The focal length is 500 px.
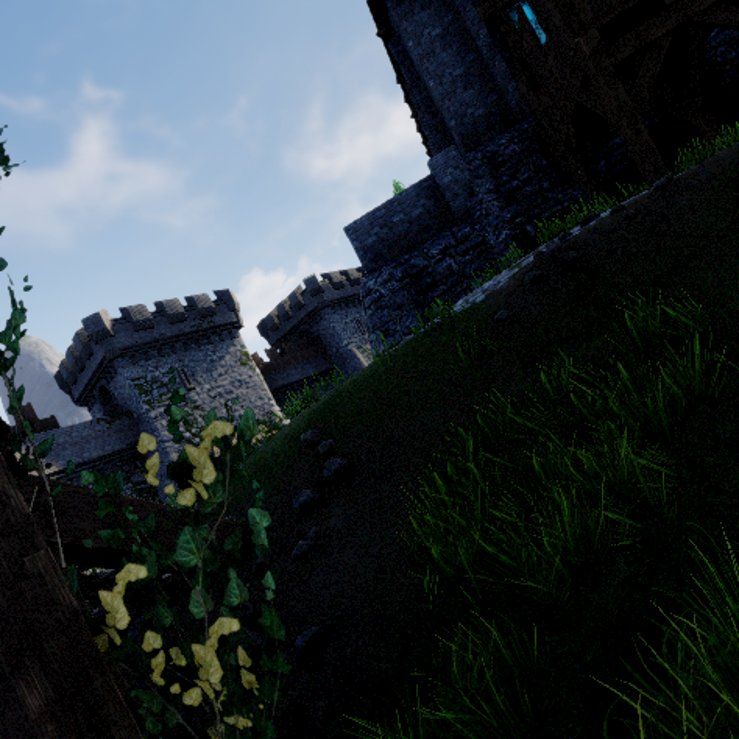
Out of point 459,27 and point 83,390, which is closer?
point 459,27

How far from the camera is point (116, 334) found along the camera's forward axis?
36.4 m

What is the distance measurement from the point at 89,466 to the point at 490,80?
104 ft

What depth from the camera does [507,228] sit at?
14.6 m

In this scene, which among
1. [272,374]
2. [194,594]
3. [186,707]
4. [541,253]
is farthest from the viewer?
[272,374]

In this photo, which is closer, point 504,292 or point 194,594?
point 194,594

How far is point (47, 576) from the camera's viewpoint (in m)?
2.19

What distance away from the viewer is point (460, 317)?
7.40 m

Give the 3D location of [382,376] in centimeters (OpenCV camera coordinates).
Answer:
(20, 10, 703)

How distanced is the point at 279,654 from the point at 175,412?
1208 mm

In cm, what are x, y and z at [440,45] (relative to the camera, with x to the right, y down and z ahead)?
(235, -1053, 1642)

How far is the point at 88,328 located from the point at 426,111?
28.1m

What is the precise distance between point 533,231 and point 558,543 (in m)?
13.3

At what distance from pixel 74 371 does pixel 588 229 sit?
42936 mm

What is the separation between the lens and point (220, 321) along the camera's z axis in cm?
4183

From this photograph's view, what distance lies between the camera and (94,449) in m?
34.0

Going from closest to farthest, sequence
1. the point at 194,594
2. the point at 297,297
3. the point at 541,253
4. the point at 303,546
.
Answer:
the point at 194,594, the point at 303,546, the point at 541,253, the point at 297,297

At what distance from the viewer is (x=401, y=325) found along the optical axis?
1483cm

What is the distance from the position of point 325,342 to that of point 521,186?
124ft

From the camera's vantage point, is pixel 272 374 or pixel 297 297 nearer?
pixel 272 374

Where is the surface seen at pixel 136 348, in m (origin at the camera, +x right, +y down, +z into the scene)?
(-16.37, -1.45, 36.89)

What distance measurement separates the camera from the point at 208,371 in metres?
40.0

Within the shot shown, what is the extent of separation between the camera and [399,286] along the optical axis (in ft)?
49.5
